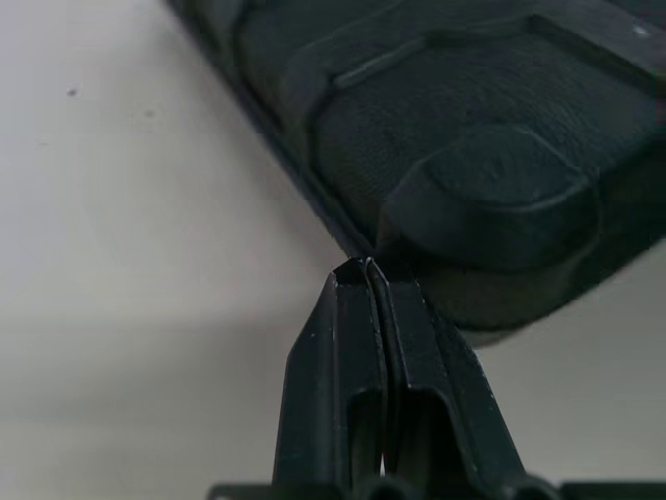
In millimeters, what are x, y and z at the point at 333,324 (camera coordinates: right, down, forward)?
(0, 12, 69)

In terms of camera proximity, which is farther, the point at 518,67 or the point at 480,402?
the point at 518,67

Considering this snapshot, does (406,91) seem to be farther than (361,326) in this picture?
Yes

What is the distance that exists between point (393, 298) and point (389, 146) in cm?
4.2

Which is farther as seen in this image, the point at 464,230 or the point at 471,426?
the point at 464,230

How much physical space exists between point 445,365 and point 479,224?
2.9 cm

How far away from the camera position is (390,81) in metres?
0.110

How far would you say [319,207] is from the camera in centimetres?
13.3

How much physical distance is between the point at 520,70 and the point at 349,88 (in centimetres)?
4.4

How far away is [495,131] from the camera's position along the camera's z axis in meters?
0.088

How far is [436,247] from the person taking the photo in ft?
0.268

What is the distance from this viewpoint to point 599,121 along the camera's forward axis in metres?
0.089

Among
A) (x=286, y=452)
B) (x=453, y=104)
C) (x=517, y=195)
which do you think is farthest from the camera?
(x=453, y=104)

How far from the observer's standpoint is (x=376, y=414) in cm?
6.0

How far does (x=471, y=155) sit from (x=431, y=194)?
0.012 metres

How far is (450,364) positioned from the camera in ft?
0.208

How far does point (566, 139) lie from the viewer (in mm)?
87

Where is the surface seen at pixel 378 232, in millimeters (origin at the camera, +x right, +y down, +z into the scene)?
(11, -4, 95)

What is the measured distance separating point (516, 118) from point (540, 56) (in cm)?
2.3

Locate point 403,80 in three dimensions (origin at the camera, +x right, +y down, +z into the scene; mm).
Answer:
(19, -45, 109)

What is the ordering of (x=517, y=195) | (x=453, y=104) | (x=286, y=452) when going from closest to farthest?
(x=286, y=452) → (x=517, y=195) → (x=453, y=104)

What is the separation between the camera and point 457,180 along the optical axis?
0.262 ft
